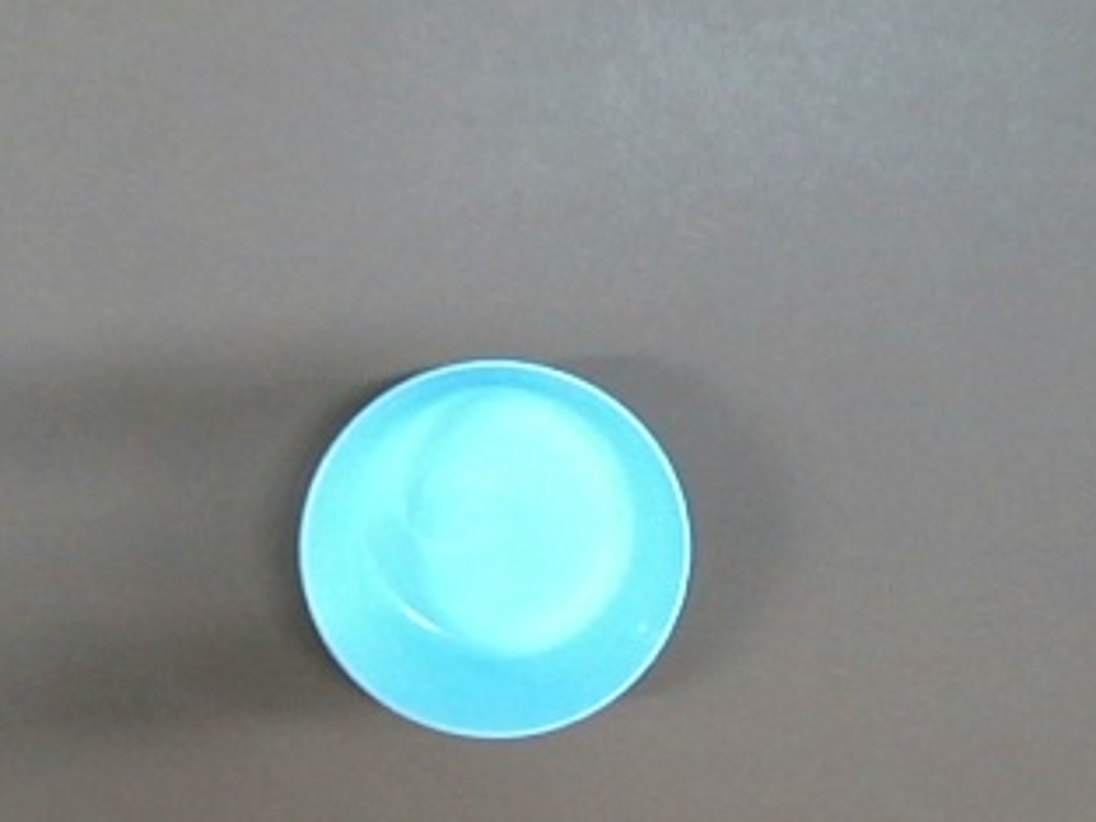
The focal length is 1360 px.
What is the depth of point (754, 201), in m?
0.43
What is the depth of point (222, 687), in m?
0.47
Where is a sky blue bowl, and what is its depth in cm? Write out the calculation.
Position in the image: (498, 515)
Endpoints: (302, 549), (688, 549)
Apparent size = 688 − 302 = 386 px
True size ≈ 12.3 cm
Distance = focal length × true size / apparent size = 1360 × 12.3 / 386 = 43.3 cm
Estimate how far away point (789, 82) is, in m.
0.42
